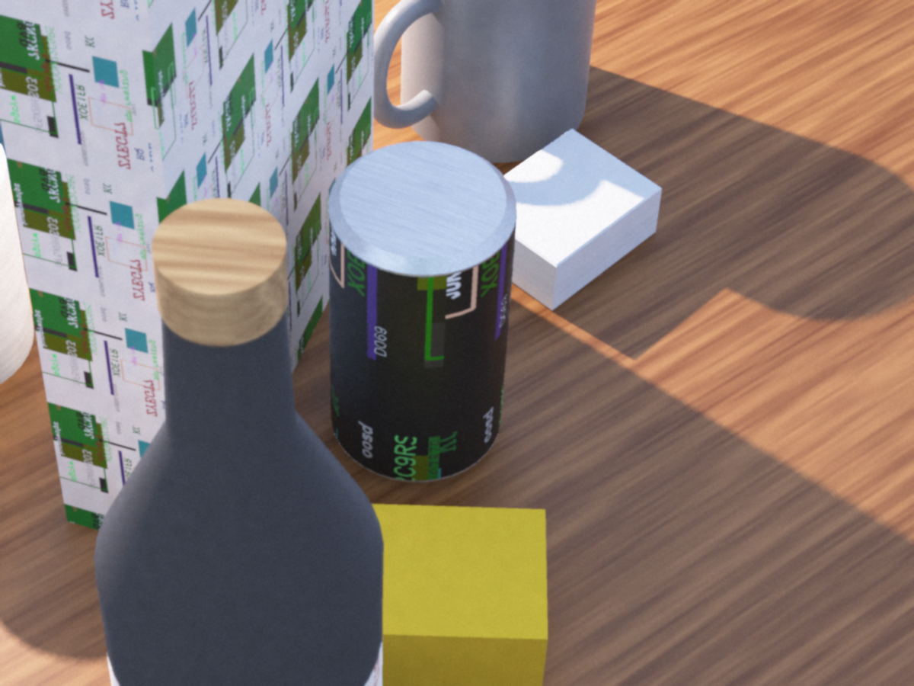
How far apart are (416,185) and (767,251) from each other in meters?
0.214

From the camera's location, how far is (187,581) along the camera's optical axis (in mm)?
530

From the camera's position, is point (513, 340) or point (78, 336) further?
point (513, 340)

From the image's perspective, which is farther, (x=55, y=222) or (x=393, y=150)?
(x=393, y=150)

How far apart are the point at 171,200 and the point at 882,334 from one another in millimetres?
344

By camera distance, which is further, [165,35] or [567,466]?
[567,466]

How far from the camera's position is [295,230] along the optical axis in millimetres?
800

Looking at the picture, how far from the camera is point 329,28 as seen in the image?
775 millimetres

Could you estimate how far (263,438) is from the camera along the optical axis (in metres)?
0.510

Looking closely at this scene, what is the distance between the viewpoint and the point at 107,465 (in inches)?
30.05

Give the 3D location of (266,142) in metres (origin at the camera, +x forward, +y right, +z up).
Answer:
(0.736, -0.065, 0.069)

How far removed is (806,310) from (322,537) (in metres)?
0.395

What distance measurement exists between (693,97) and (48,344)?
36.5 centimetres

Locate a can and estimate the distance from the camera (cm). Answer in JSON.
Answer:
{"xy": [419, 308], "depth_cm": 73.9}

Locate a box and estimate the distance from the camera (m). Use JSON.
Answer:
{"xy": [576, 216], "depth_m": 0.877}

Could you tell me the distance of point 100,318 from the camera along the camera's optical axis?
2.307 feet

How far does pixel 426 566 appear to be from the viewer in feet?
2.440

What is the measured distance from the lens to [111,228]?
2.192ft

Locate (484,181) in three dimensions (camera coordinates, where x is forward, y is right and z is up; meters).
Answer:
(0.752, 0.010, 0.057)
